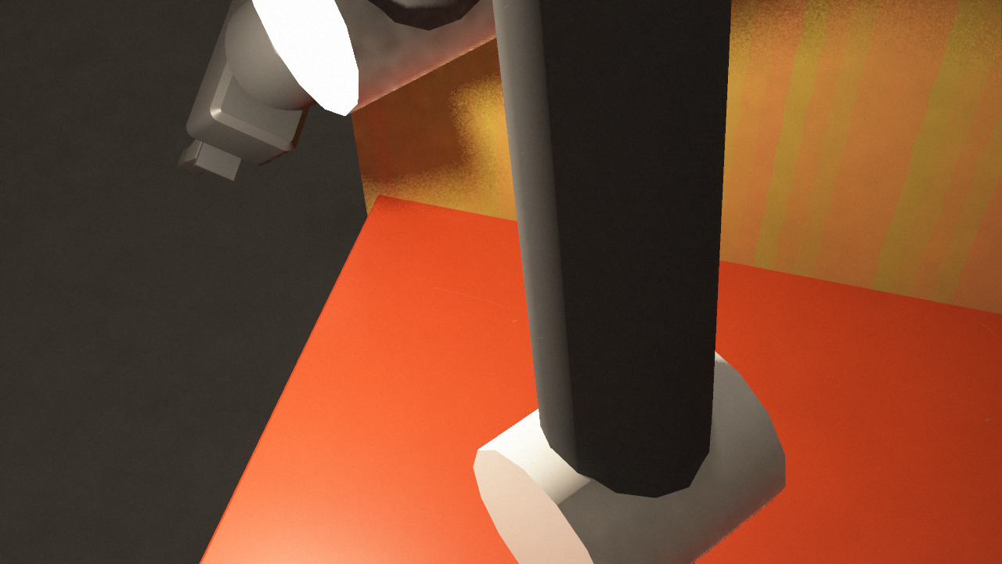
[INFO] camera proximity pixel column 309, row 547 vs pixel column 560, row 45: pixel column 560, row 45
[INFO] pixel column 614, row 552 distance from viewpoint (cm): 44.7
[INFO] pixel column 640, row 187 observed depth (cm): 34.6
